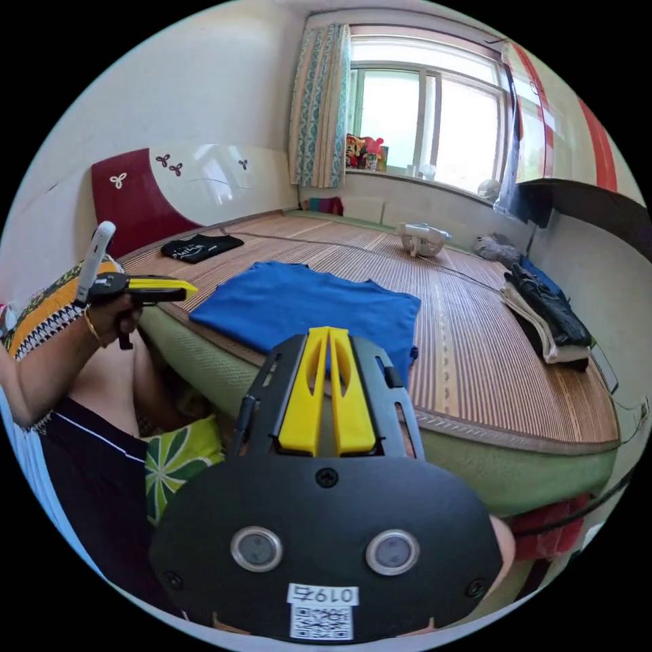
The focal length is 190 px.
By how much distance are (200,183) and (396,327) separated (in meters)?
1.822

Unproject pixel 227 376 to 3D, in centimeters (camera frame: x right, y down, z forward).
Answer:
(-23.9, 11.1, 41.9)

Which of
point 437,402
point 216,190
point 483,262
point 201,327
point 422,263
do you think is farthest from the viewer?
point 483,262

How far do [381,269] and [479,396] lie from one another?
687mm

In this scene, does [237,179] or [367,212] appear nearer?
[237,179]

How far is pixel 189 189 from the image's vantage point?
101.6cm

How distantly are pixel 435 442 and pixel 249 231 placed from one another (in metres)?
1.744

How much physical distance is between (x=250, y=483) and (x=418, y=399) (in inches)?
15.21

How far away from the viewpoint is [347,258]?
3.029 ft

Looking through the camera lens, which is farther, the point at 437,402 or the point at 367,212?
the point at 367,212

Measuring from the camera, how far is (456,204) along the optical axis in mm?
1648

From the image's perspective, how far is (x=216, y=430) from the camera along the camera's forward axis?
0.428 meters

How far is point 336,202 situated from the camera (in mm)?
2203

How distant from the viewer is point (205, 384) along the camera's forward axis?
1.483ft

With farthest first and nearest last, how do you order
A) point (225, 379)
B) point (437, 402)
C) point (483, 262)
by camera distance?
point (483, 262) → point (225, 379) → point (437, 402)

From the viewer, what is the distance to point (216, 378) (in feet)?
1.406

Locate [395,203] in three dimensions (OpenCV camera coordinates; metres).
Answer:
(0.868, -1.568, 1.947)

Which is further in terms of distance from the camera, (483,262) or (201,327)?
(483,262)

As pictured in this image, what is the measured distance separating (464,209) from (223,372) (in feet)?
9.053

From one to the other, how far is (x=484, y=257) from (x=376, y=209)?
4.645 ft

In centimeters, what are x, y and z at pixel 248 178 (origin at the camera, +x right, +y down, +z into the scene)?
(-80.0, -158.0, 149.8)

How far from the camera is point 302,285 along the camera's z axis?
2.149 feet

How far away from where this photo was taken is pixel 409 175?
1.794m
